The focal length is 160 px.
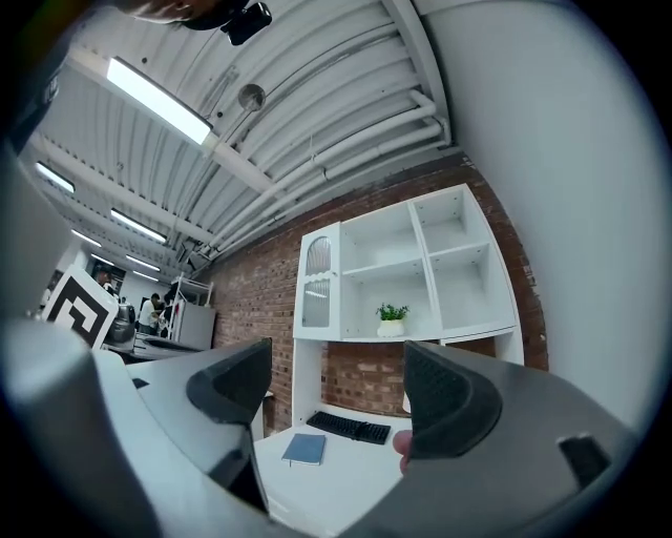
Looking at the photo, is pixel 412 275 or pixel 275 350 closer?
pixel 412 275

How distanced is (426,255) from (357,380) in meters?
0.805

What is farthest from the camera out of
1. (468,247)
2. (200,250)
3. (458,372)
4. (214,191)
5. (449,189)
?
(200,250)

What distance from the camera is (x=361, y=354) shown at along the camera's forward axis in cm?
87.9

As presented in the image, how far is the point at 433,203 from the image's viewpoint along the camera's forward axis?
0.704 m

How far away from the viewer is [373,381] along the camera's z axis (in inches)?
30.71

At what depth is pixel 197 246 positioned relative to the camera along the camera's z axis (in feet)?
9.029

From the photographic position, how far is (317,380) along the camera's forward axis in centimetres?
85.0

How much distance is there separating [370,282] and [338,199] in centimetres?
97.2

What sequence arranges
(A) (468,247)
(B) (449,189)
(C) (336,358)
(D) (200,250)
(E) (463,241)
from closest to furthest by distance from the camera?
(A) (468,247)
(B) (449,189)
(E) (463,241)
(C) (336,358)
(D) (200,250)

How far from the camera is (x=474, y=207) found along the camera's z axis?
0.549m

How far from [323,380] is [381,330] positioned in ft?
1.935

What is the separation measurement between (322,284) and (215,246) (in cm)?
251.1

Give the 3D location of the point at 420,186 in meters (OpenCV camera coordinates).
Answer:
(0.646, -0.605, 1.055)

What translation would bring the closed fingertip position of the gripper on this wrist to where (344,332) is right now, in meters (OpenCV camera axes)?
(0.049, 0.258, 0.599)

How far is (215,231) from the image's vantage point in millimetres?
2526

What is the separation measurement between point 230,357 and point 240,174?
188.6cm

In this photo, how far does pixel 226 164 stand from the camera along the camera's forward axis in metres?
1.220

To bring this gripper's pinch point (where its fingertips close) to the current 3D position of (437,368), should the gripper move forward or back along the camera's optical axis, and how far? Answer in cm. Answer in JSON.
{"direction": "back", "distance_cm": 5.3}

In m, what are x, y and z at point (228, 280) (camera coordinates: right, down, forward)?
(-1.733, 0.231, 2.273)

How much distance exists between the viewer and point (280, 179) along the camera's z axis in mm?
1657

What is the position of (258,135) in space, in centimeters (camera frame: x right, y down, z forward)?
(-73.2, -124.3, 116.8)

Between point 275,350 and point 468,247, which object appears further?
point 275,350

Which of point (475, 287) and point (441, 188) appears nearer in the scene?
point (475, 287)

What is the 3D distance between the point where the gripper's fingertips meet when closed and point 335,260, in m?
0.726

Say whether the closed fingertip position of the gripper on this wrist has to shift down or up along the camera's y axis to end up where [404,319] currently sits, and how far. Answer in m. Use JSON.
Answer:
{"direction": "down", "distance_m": 0.232}

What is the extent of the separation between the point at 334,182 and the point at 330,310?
116.2 centimetres
